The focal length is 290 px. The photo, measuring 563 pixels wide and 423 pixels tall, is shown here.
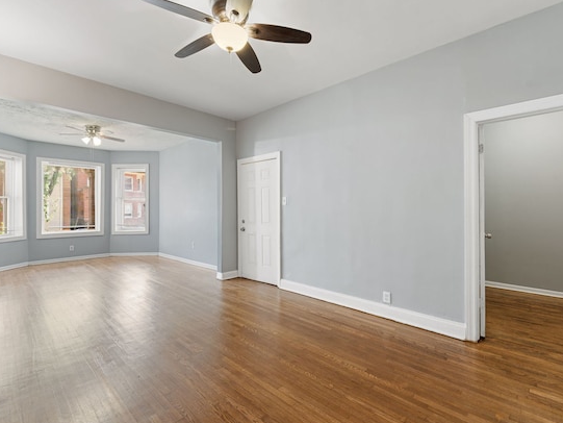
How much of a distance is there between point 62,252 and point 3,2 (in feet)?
20.1

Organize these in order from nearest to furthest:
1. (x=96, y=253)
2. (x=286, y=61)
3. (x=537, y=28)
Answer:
(x=537, y=28)
(x=286, y=61)
(x=96, y=253)

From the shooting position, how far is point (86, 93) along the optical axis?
3544 millimetres

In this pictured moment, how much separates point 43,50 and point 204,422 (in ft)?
12.0

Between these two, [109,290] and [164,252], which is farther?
[164,252]

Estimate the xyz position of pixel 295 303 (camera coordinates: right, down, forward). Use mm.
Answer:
(179, 1206, 3759)

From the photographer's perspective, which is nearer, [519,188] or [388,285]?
[388,285]

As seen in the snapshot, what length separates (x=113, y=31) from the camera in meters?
2.63

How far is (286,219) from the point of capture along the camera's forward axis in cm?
444

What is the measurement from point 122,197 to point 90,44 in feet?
18.4

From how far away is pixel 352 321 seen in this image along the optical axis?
314 centimetres

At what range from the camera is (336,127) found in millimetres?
3740

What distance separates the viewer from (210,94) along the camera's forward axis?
13.2 ft

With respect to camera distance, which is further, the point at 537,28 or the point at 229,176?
the point at 229,176

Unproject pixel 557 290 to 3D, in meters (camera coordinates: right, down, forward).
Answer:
(3.72, 1.06, 3.81)

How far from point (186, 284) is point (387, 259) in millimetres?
3192

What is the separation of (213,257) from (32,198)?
14.2ft

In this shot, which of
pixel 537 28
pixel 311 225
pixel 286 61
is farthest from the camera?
pixel 311 225

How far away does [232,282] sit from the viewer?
4.90 metres

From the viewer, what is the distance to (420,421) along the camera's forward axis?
1638 mm

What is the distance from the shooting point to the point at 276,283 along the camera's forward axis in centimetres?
464

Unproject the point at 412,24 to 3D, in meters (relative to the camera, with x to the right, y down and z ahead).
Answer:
(1.16, -1.64, 2.51)

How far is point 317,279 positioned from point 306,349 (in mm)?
1516
